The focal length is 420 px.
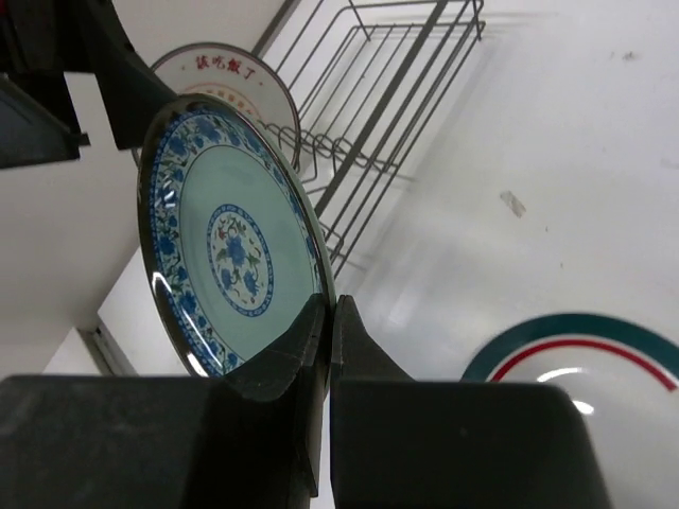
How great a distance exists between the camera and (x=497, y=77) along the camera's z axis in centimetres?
43.8

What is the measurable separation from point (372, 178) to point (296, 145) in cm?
12.2

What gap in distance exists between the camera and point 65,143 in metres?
0.17

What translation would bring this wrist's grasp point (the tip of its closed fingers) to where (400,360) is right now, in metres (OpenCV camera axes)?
(0.051, 0.076, 0.218)

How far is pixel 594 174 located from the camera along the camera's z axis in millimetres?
341

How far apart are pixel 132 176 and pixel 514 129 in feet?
1.90

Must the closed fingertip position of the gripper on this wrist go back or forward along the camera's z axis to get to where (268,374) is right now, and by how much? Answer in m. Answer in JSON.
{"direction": "back", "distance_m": 0.071}

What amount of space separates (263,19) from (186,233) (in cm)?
66.2

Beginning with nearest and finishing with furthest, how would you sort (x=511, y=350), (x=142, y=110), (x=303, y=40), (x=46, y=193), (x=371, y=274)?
1. (x=142, y=110)
2. (x=511, y=350)
3. (x=371, y=274)
4. (x=46, y=193)
5. (x=303, y=40)

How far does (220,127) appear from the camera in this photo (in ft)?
0.56

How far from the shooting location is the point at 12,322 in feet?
2.06

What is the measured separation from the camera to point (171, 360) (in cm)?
53.5

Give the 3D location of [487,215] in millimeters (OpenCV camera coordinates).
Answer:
(127, -33, 379)

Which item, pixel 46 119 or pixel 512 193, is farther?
pixel 512 193

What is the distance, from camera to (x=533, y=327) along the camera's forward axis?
0.31 m

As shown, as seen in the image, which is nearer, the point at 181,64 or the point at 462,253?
the point at 462,253

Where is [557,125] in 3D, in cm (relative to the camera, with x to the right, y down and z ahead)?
(19.1, -11.5, 37.8)

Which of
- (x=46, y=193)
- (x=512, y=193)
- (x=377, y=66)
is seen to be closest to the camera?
(x=512, y=193)

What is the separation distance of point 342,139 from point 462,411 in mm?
508

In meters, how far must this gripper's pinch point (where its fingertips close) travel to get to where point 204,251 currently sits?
0.09

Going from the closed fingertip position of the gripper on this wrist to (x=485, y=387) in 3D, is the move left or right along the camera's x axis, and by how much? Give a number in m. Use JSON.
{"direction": "right", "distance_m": 0.017}

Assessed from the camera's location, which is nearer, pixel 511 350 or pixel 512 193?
pixel 511 350

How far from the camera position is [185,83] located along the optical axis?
454mm

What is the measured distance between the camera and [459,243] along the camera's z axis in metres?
0.38

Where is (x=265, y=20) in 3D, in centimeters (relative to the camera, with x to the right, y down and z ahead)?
(-14.8, -41.3, 73.9)

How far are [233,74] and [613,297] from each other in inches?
17.31

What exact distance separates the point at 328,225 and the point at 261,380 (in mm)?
407
